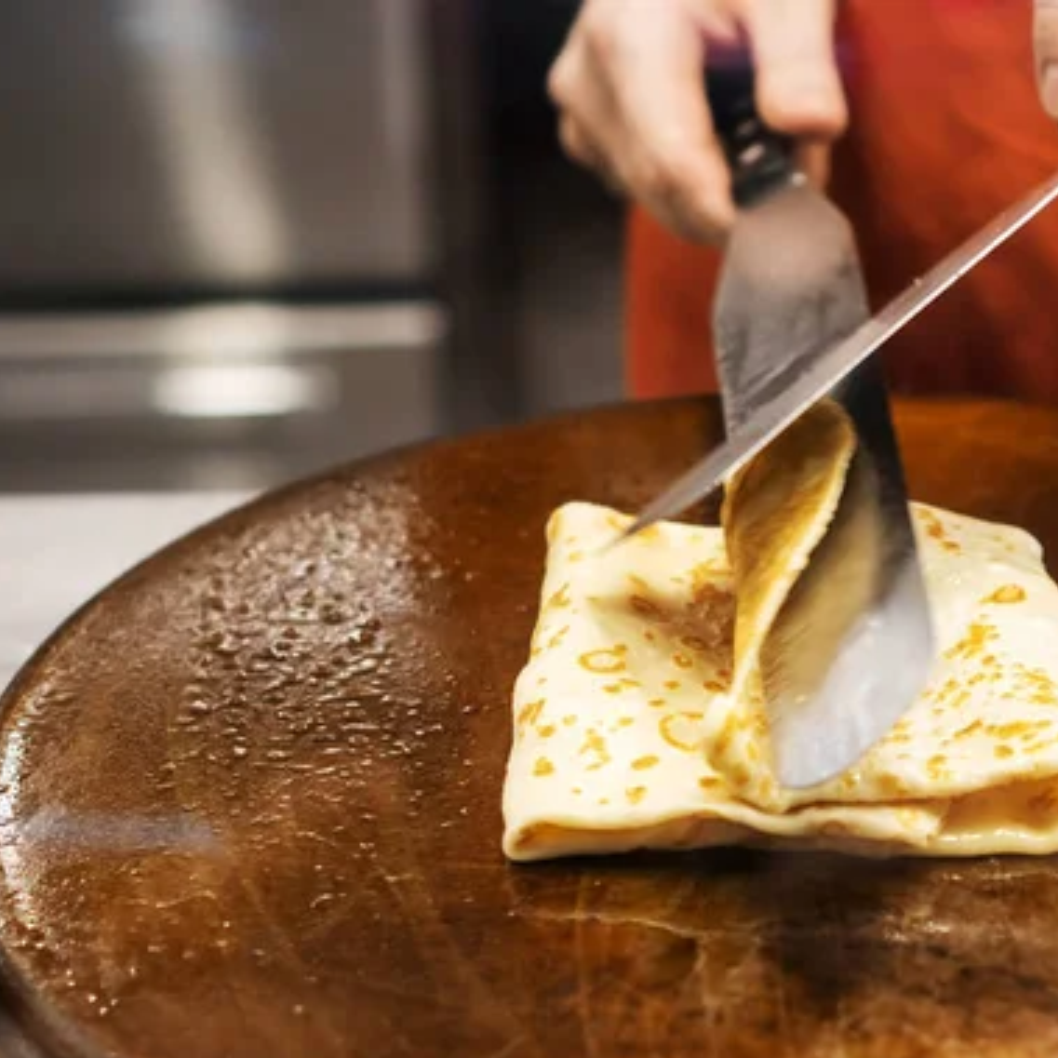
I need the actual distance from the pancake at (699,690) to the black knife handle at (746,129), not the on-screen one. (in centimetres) That's roughly 24.9 centimeters.
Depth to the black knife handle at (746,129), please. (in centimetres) Roughly 82.1 centimeters from the viewpoint.
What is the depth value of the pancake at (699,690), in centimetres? It's 63.7 centimeters away.
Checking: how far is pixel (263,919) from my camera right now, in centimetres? I'd estimate 57.2 centimeters.
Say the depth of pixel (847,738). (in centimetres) It's 57.2 centimeters away.
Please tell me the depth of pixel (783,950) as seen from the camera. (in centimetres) 56.6 centimeters from the camera.
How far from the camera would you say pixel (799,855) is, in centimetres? 59.6 centimeters, roughly.
